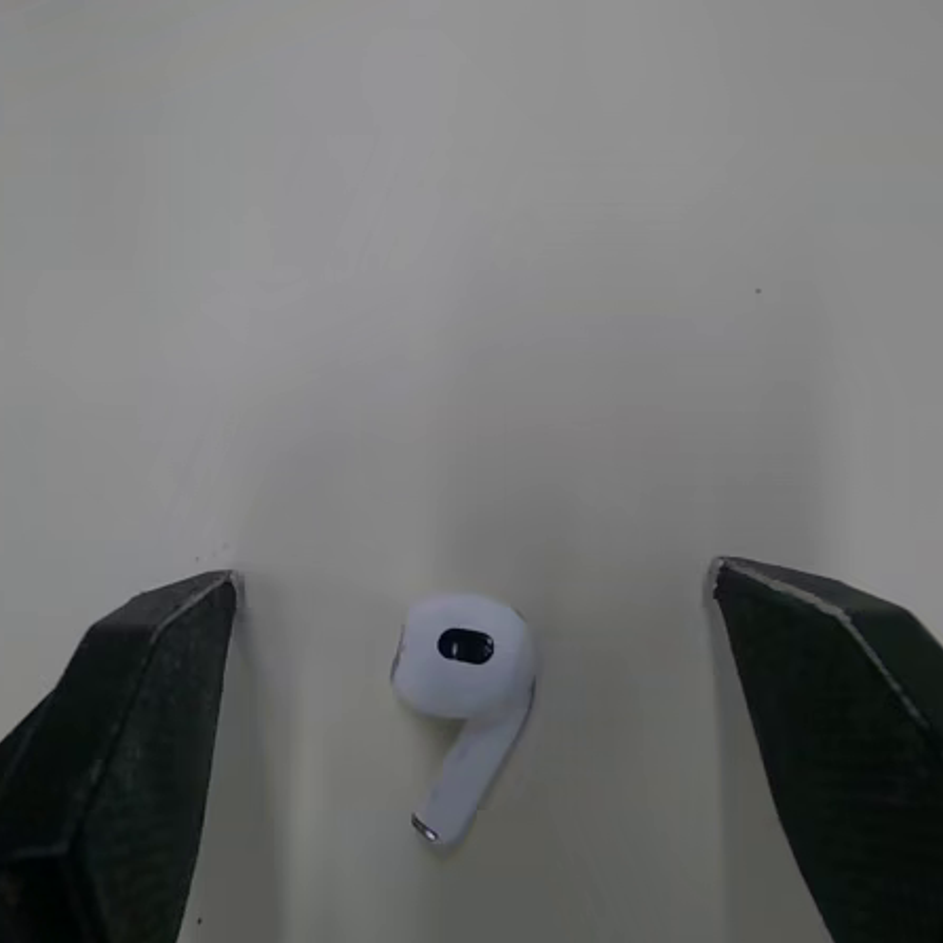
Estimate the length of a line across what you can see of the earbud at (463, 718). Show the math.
Physical span ≈ 3.5 cm
Edge pixels: (463, 595), (463, 836)
Span in pixels = 836 − 595 = 241 px
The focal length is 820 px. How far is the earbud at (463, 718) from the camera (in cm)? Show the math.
Depth = focal length × physical span ÷ span in pixels = 820 × 3.5 ÷ 241 = 11.9 cm
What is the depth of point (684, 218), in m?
0.125
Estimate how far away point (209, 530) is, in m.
0.127
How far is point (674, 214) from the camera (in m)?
0.125
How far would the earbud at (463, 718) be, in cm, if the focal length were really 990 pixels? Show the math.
Depth = focal length × physical span ÷ span in pixels = 990 × 3.5 ÷ 241 = 14.4 cm
